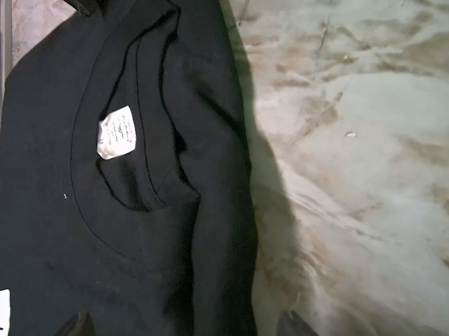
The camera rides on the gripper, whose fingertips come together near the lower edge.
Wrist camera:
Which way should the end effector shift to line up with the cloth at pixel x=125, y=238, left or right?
Left, judging by the image.
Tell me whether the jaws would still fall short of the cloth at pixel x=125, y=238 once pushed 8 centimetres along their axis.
No.
